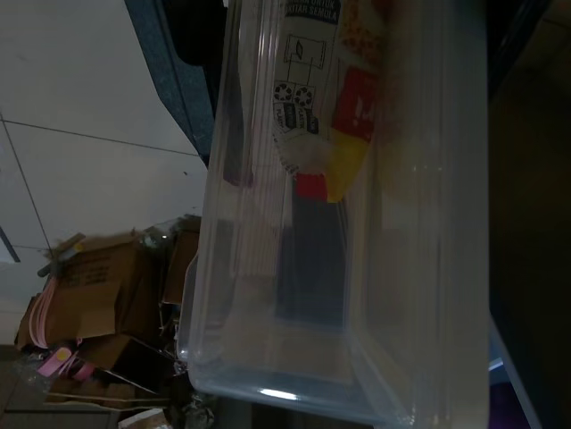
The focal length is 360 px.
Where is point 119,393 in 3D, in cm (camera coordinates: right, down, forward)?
(-50.2, 52.1, 105.5)

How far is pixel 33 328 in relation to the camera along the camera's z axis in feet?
3.424

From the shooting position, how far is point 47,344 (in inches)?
40.11

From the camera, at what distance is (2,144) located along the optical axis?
2.992 feet

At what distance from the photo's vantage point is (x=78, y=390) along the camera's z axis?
1054mm

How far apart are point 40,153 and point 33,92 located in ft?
0.560

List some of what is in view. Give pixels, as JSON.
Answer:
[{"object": "container", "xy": [349, 224]}]

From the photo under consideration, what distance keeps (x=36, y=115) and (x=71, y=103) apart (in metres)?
0.102

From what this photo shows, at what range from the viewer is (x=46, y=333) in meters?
1.030

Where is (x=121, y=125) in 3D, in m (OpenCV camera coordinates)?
(-0.423, -0.243, 0.903)

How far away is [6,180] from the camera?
989 mm

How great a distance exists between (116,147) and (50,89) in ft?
0.632

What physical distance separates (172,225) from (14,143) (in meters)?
0.475

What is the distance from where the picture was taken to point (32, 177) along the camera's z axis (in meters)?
0.990

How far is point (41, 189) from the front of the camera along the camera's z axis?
101.9 cm
